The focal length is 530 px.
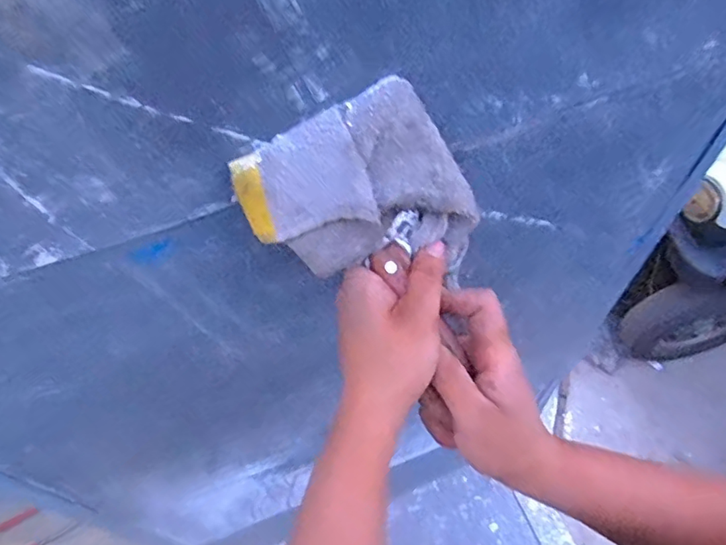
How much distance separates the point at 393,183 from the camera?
330 mm

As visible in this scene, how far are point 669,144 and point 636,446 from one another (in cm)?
167.5

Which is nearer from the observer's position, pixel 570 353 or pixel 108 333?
pixel 108 333

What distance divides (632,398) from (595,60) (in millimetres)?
1823

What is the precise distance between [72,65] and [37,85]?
20 millimetres

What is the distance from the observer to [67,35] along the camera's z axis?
9.73 inches

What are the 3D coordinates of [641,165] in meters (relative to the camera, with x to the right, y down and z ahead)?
(0.283, -0.109, 0.537)

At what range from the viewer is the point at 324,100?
12.95 inches

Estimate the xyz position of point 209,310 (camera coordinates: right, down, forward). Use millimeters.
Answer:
(-132, 33, 455)

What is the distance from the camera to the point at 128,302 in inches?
15.97

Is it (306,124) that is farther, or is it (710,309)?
(710,309)

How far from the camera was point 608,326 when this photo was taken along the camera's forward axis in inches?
73.94

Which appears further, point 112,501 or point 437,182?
point 112,501

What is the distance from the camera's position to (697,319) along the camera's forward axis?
71.08 inches

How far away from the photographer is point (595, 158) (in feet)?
1.641

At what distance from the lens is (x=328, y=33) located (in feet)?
0.963

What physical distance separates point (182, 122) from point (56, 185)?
0.082 m

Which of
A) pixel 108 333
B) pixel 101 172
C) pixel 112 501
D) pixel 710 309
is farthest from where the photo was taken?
pixel 710 309

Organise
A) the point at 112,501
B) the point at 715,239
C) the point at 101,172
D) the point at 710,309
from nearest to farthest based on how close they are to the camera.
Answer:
the point at 101,172 → the point at 112,501 → the point at 715,239 → the point at 710,309

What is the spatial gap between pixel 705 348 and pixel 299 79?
202.5 cm

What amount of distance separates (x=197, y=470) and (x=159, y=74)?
624mm

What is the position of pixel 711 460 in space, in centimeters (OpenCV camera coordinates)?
(123.9, 66.8, 188.1)

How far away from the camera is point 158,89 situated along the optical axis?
28.5 cm
